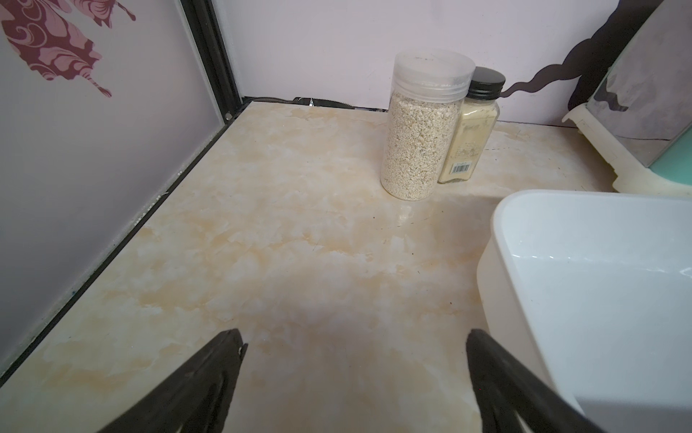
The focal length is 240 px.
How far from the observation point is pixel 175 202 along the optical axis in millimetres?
248

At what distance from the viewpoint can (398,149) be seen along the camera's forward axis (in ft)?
0.744

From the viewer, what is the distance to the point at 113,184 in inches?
11.04

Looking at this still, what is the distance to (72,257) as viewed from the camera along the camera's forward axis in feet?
0.810

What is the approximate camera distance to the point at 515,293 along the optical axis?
12.6 cm

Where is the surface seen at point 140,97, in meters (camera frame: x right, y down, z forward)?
(-0.259, -0.130, 0.301)

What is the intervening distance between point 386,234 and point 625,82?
33.8 centimetres

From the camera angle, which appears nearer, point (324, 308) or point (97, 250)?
point (324, 308)

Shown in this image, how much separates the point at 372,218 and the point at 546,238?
14.9 centimetres

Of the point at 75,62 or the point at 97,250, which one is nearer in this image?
the point at 75,62

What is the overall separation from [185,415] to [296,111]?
14.74 inches

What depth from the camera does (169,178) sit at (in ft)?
1.159

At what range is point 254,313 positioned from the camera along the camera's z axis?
0.581 ft

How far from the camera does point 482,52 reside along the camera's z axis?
0.364 m

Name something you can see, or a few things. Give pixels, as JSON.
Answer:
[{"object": "box wall", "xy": [498, 285]}]

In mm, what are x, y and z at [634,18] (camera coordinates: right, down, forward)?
(375, -234, 315)

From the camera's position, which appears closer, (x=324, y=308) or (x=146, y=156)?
(x=324, y=308)

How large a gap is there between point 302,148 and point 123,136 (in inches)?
8.22
